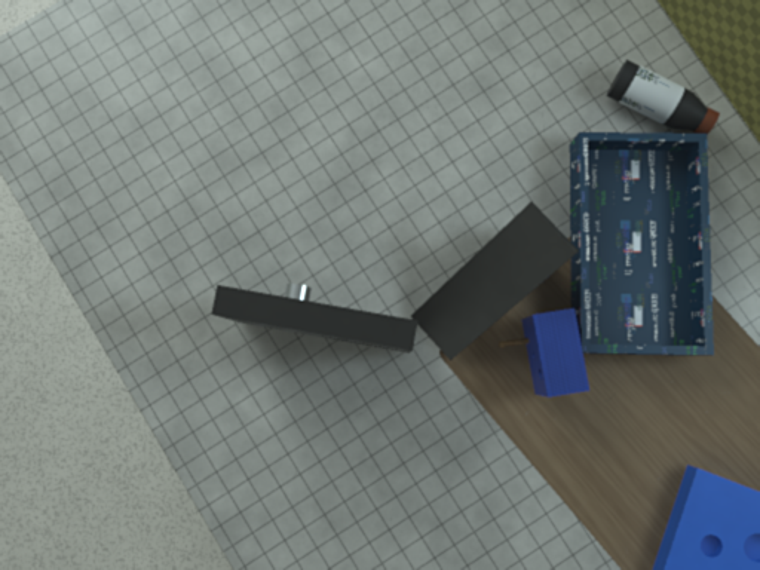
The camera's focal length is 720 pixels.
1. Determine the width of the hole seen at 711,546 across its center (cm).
2.3 cm
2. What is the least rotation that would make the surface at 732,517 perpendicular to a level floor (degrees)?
90 degrees
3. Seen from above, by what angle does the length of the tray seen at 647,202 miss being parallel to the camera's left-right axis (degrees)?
89 degrees
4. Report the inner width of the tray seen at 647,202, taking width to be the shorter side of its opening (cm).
11.7 cm
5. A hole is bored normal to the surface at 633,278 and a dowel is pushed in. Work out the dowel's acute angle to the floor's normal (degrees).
0 degrees
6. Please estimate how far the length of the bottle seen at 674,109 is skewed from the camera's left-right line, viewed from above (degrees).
28 degrees
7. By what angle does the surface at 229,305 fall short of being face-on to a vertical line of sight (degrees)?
0 degrees
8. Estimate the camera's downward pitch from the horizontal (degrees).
84 degrees
